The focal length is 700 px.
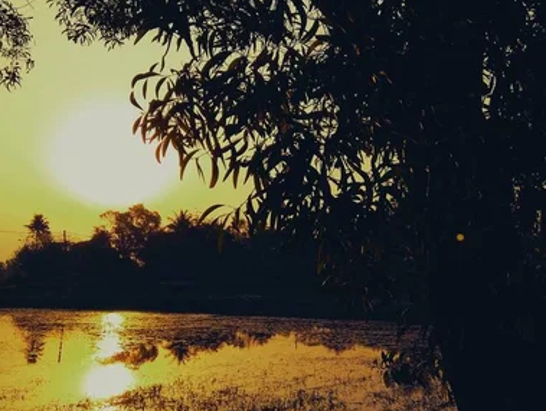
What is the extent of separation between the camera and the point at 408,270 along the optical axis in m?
6.41

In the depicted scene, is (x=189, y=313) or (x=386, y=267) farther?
(x=189, y=313)

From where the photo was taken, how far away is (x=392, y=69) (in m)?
4.68

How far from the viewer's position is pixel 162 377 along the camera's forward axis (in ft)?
85.7

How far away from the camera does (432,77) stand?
15.7 ft

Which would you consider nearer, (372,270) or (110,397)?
(372,270)

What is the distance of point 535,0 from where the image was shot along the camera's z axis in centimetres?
501

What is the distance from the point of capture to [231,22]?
5513mm

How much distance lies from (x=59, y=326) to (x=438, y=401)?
31262 millimetres

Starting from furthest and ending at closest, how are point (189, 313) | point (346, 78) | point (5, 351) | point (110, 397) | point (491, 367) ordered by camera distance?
1. point (189, 313)
2. point (5, 351)
3. point (110, 397)
4. point (491, 367)
5. point (346, 78)

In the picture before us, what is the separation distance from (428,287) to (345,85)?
2142 mm

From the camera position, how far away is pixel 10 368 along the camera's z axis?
1093 inches

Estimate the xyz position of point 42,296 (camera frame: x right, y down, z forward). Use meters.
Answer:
(-21.31, 8.37, 65.22)

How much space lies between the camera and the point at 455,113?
187 inches

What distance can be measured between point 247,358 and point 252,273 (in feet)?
124

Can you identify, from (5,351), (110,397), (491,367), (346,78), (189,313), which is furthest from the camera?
(189,313)

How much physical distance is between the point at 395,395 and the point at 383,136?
1751 centimetres

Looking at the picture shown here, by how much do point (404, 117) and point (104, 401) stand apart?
18981 mm

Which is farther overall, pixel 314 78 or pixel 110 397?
pixel 110 397

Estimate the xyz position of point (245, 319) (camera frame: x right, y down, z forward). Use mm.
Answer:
(-1873, 7809, 48372)

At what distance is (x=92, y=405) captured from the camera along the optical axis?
20.9 meters

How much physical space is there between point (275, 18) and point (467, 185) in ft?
5.75

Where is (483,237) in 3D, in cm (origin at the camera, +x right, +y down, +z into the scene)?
(158, 24, 523)
